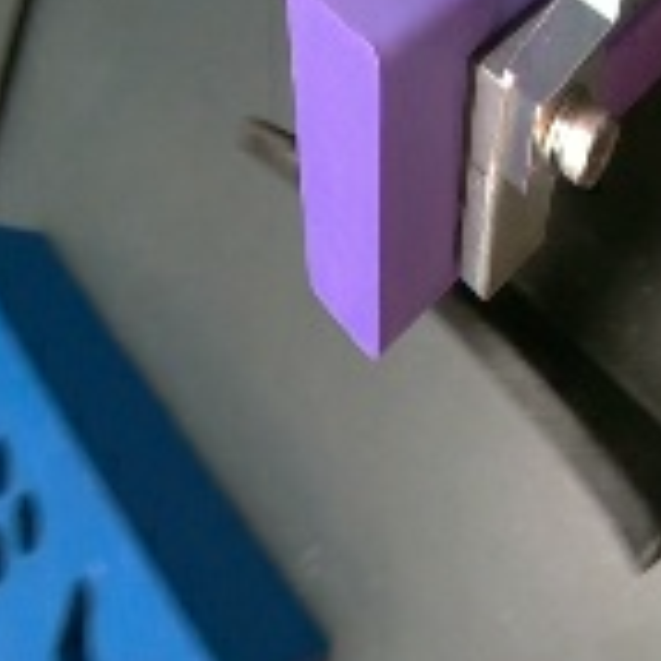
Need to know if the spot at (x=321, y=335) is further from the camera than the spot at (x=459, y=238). Yes
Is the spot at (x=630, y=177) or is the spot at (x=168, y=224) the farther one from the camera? Seen from the camera, of the spot at (x=630, y=177) and the spot at (x=168, y=224) the further one is the spot at (x=168, y=224).
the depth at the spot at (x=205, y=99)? The spot at (x=205, y=99) appears at a camera distance of 12.1 in.
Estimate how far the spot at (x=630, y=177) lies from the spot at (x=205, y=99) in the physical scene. Measured in 3D, the distance from the spot at (x=205, y=99) to the spot at (x=630, y=177) is 7.2 in.
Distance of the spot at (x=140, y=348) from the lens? The distance from the camera to the spot at (x=140, y=348) is 12.9 in.
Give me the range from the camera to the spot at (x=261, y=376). The depth of the spot at (x=261, y=376) is 11.0 in.
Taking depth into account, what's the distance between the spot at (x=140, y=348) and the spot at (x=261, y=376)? The spot at (x=261, y=376) lies at a distance from the spot at (x=140, y=348) of about 2.9 in.
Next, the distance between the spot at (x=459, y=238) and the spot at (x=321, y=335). The actual distance between the spot at (x=459, y=238) and the spot at (x=321, y=335) is close to 4.9 in.
